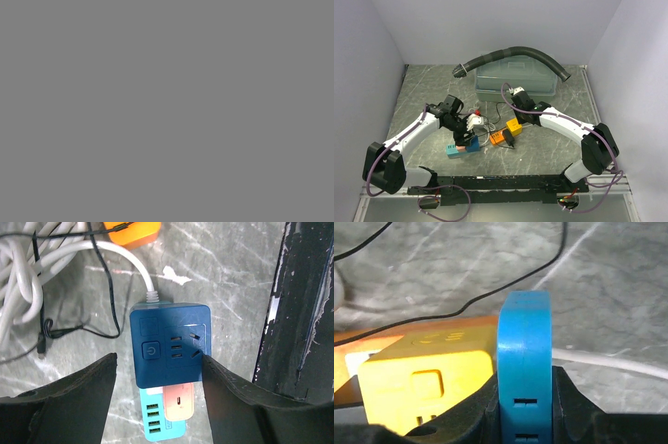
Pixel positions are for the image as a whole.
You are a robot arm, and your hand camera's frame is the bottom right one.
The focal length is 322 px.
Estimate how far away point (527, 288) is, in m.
0.226
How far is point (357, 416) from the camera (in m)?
0.156
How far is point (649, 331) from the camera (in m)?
0.244
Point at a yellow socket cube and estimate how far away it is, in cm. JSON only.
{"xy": [426, 374], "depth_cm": 12.8}
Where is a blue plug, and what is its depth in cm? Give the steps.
Pixel: (524, 348)
Edge pixels: (498, 386), (551, 386)
Apparent size = 551 - 498 = 53 px
Actual size ≈ 1.7 cm
Distance = focal length × actual size / apparent size = 322 × 1.7 / 53 = 10.3 cm
